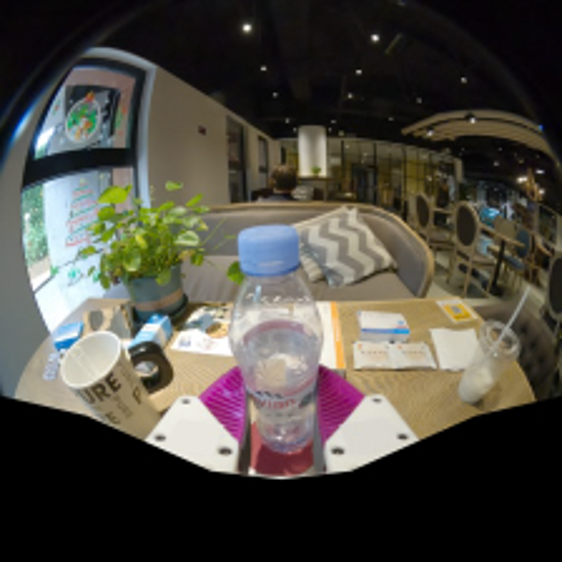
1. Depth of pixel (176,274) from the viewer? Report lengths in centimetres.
41.4
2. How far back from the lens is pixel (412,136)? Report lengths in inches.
162.3
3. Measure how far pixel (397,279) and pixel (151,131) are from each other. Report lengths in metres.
2.125
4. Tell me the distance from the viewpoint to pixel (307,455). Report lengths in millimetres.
178
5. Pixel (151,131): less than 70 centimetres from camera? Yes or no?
no
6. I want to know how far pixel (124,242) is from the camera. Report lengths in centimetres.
32.2
